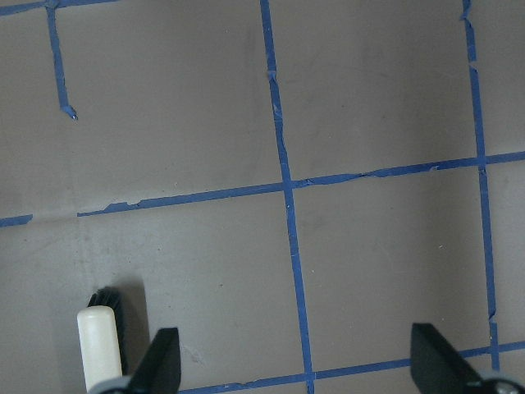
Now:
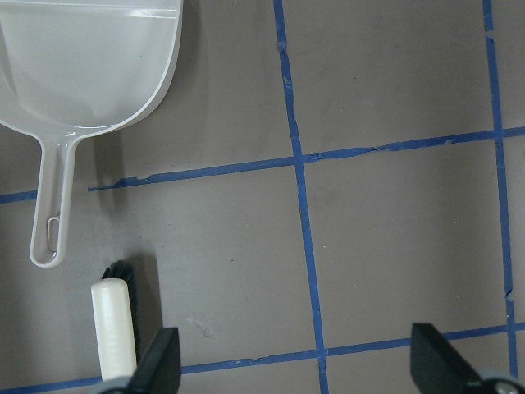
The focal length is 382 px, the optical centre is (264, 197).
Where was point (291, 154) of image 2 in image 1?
[281, 180]
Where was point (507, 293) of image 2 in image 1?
[490, 315]
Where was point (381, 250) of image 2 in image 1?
[368, 274]
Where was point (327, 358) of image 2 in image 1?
[315, 381]
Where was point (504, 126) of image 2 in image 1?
[486, 153]
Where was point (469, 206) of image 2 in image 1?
[454, 231]
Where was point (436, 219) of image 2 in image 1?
[422, 244]
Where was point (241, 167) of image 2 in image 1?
[231, 192]
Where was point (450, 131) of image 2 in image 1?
[435, 158]
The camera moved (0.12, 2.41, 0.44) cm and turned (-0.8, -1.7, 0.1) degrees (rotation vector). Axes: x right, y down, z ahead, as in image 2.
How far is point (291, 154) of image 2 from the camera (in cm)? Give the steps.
Same point in image 1: (281, 180)
Lens distortion: small
Corrected for the turn = (281, 180) rotated by (0.8, 1.7, -0.1) degrees = (292, 175)
Shift in y = 175 − 154 = 21 px
Pixels from centre = 175 − 197 = -22 px
Depth = (focal length × move down − pixels from centre × move ahead) ÷ shift = (382 × 2.41 − (-22) × 0.44) ÷ 21 = (920.62 − (-9.68)) ÷ 21 = 930.3 ÷ 21 = 44.3 cm
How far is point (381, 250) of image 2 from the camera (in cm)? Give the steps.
Same point in image 1: (368, 274)
Lens distortion: small
Corrected for the turn = (368, 274) rotated by (0.8, 1.7, -0.1) degrees = (380, 269)
Shift in y = 269 − 250 = 19 px
Pixels from centre = 269 − 197 = 72 px
Depth = (focal length × move down − pixels from centre × move ahead) ÷ shift = (382 × 2.41 − 72 × 0.44) ÷ 19 = (920.62 − 31.68) ÷ 19 = 888.94 ÷ 19 = 46.8 cm
